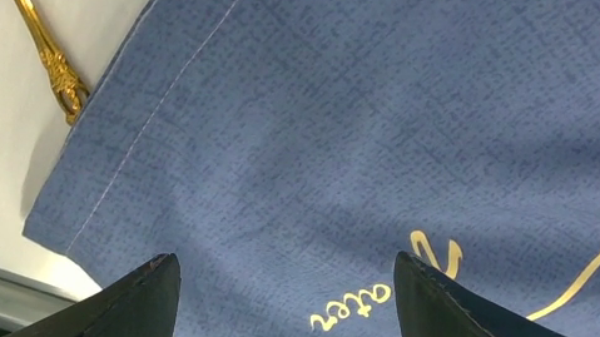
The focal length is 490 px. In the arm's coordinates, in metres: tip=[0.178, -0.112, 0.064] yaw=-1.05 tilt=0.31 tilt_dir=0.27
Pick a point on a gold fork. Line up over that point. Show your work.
Gold fork: at (70, 92)
Where the gripper would land: (276, 184)
Error right in the image ≈ -0.071 m
Error up in the image ≈ 0.039 m
Image right, in the arm's axes = (cos(yaw), sin(yaw)) = (cos(-1.05), sin(-1.05)) = (0.498, -0.867)
Image up, in the arm's axes = (-sin(yaw), cos(yaw)) = (0.867, 0.498)
Move = error right · image right + error up · image up = -0.071 · (0.498, -0.867) + 0.039 · (0.867, 0.498) = (-0.002, 0.081) m
Target = tip + move = (0.178, -0.112) + (-0.002, 0.081) = (0.176, -0.031) m
Distance to move = √((-0.002)² + 0.081²) = 0.081 m
Lined up to begin with (within 0.02 m)? 0.081 ≥ 0.02, so no
